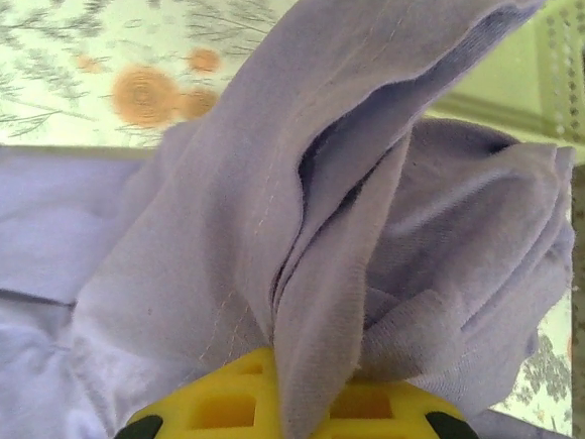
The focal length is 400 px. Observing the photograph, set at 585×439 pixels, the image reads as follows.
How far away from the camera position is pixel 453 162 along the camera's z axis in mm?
94

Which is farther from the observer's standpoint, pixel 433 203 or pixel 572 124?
pixel 572 124

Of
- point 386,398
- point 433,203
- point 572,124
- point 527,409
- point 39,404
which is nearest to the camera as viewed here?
point 386,398

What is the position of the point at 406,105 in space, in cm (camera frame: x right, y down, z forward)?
(2.4, -2.4, 8.3)

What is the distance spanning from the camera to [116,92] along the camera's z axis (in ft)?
0.91

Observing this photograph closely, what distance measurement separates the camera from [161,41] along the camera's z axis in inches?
11.56

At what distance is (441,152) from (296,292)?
0.05 m

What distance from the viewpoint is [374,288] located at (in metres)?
0.09

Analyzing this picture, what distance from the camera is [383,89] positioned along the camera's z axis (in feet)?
0.28

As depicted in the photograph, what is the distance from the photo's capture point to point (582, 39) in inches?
16.79

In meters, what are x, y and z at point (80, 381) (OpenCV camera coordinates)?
(-0.124, 0.095, 0.226)

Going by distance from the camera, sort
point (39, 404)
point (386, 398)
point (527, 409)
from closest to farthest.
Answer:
point (386, 398) → point (39, 404) → point (527, 409)

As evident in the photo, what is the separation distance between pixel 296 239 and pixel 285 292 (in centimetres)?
1.2

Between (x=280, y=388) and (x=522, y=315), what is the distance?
0.216ft

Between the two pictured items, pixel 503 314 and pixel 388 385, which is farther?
pixel 503 314

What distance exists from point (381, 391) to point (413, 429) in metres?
0.01

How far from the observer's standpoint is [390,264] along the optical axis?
0.300ft

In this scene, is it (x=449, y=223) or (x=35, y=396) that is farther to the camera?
(x=35, y=396)

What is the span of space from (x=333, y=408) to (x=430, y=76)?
0.07 m

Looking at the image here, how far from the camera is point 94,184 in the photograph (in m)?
0.24

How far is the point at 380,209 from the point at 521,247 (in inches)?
1.44

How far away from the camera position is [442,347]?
84 mm

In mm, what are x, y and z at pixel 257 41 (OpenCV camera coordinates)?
(-29, -149, 328)
